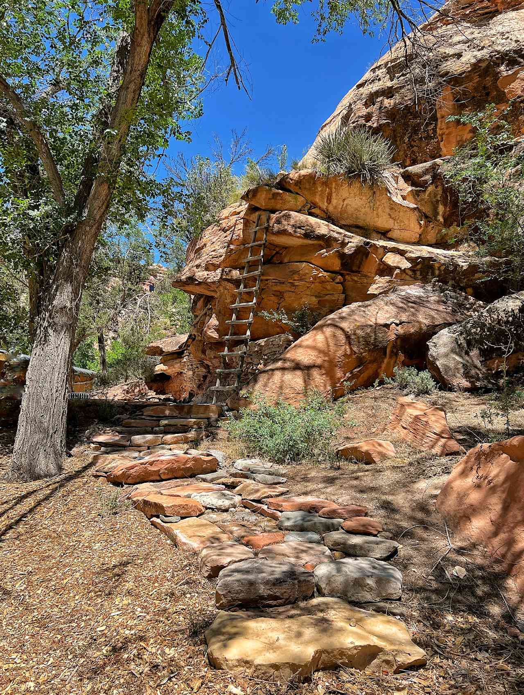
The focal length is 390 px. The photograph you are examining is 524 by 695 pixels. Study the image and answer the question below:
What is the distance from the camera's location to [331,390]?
6535 millimetres

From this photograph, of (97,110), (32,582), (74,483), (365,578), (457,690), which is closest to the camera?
(457,690)

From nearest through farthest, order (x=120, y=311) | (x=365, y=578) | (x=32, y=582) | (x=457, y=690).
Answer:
(x=457, y=690) → (x=365, y=578) → (x=32, y=582) → (x=120, y=311)

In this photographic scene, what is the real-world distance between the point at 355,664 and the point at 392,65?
13.2 meters

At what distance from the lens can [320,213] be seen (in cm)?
916

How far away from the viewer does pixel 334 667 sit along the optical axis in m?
1.58

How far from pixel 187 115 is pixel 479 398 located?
649 cm

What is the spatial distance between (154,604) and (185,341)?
37.0 ft

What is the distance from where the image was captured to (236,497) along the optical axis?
3531 millimetres

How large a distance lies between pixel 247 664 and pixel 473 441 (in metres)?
3.33

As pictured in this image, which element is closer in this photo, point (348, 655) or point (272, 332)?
point (348, 655)

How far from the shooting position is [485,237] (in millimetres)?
6676

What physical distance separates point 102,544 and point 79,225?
3995 mm

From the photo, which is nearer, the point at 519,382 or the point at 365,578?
the point at 365,578

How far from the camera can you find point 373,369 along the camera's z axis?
22.9ft

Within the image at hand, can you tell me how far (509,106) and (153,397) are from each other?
12758mm

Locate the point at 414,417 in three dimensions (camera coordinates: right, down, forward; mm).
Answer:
(1717, 784, 4414)

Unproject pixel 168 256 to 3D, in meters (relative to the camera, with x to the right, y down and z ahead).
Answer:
(-1.96, -1.90, 8.20)

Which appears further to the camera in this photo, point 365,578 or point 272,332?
point 272,332

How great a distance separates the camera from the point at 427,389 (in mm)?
6145

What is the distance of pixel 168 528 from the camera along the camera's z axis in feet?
9.66

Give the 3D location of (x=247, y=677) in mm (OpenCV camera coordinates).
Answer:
(-57, 1291, 1539)

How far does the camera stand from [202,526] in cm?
293
